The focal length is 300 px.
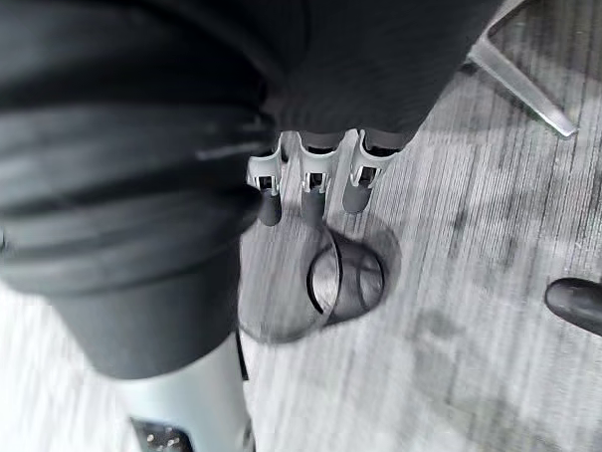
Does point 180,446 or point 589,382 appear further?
point 589,382

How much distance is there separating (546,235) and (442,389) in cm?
30.8

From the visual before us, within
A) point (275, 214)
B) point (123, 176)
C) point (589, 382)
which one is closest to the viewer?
point (123, 176)

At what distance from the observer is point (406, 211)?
59.3 centimetres

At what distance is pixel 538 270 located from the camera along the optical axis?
0.472 m

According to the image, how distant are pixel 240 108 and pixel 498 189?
1.905ft

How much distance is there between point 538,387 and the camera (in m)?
0.451

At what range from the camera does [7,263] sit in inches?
1.78

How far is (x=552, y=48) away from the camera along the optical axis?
19.38 inches

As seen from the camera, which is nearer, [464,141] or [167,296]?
[167,296]

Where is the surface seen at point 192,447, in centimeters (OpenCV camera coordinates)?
(-2.4, 5.0, 6.5)

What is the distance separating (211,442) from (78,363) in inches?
69.46

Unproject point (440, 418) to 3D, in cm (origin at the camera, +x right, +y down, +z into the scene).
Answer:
(24.3, 33.6, 51.3)

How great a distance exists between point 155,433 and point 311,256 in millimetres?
619

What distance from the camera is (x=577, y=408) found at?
42.3 cm

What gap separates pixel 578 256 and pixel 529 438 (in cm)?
28.8

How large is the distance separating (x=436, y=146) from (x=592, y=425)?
0.494m

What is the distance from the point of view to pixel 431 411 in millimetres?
522

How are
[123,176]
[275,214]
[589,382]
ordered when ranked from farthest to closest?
[589,382], [275,214], [123,176]

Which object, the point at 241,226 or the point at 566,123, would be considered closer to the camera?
the point at 241,226

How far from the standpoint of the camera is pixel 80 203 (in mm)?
44

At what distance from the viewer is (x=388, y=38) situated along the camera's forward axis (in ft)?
0.180

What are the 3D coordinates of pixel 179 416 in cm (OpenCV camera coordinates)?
(-2.6, 4.1, 6.3)
